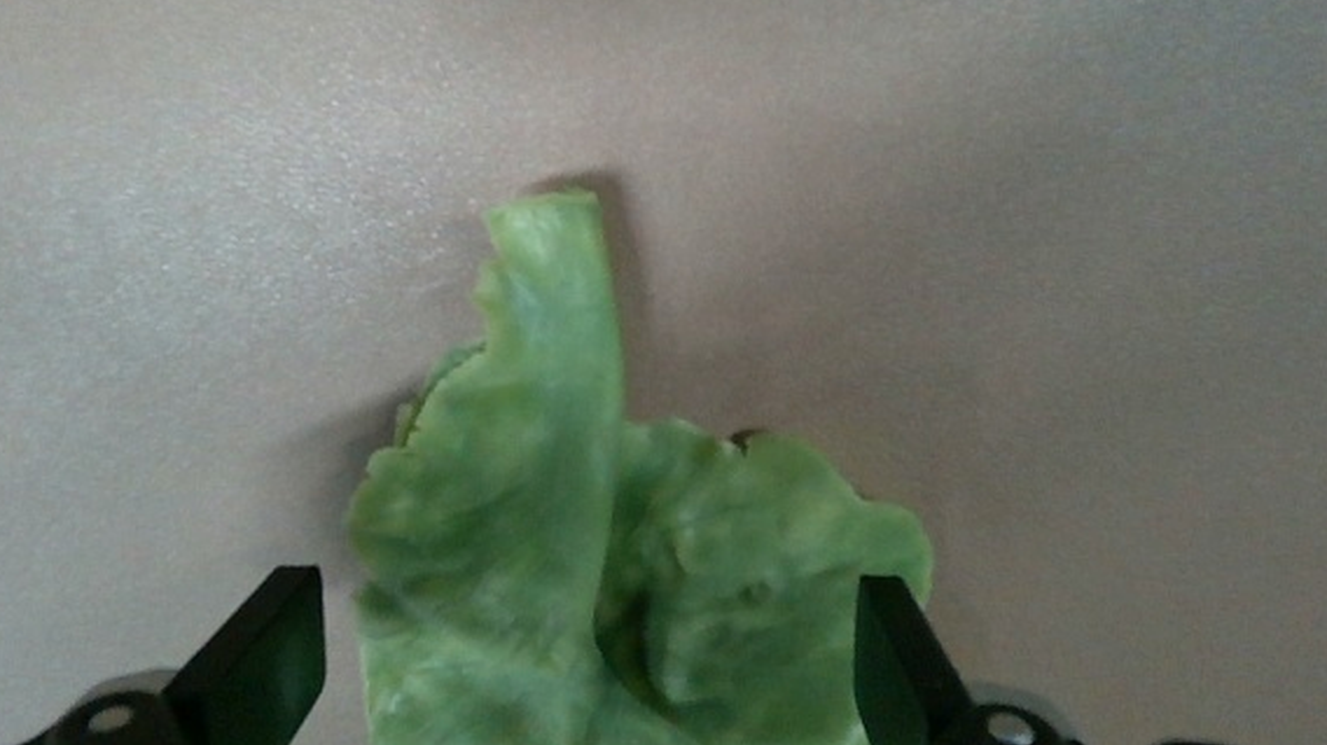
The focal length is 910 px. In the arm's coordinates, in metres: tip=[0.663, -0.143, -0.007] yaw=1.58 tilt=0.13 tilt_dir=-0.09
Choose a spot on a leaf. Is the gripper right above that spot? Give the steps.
Leaf: pixel (608, 617)
Going straight down, the gripper lands at: (590, 618)
Gap right in the picture ~ 0.004 m
Gap up in the picture ~ 0.006 m
Picture right, in the arm's axes = (cos(yaw), sin(yaw)) = (cos(1.58), sin(1.58)) = (-0.009, 1.000)
Picture up, in the arm's axes = (-sin(yaw), cos(yaw)) = (-1.000, -0.009)
Move = gap right * picture right + gap up * picture up = 0.004 * (-0.009, 1.000) + 0.006 * (-1.000, -0.009) = (-0.006, 0.004) m
Goal = tip + move = (0.663, -0.143) + (-0.006, 0.004) = (0.657, -0.139) m
Length of the move = sqrt((-0.006)**2 + 0.004**2) = 0.007 m
Lined up (within 0.02 m)? 0.007 < 0.02, so yes
